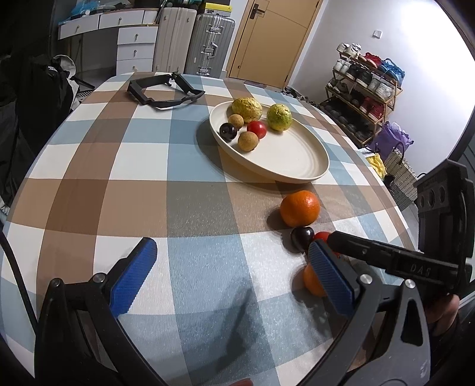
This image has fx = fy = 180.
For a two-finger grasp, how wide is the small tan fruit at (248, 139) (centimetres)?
3.2 cm
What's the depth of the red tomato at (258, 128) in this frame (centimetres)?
29.2 cm
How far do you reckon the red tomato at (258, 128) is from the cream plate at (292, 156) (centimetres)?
8.1 cm
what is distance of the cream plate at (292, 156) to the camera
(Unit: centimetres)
31.3 cm
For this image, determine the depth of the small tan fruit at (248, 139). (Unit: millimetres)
264 mm
